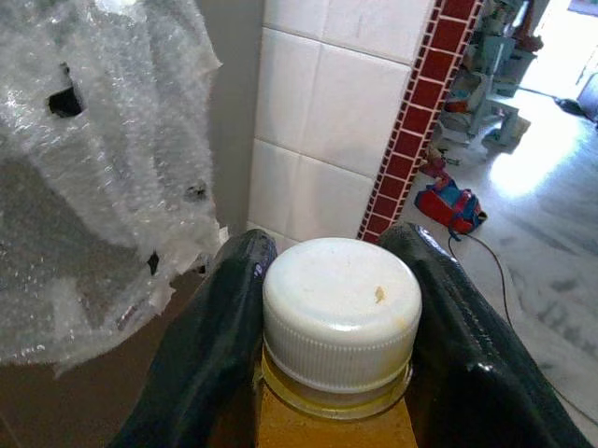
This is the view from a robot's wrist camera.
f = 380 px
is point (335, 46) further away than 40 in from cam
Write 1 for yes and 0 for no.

0

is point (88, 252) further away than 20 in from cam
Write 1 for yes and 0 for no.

0

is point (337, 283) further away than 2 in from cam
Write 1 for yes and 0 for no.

1

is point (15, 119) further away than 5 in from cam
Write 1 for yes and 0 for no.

1

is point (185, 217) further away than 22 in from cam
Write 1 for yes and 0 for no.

0

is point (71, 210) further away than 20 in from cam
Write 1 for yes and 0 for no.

0

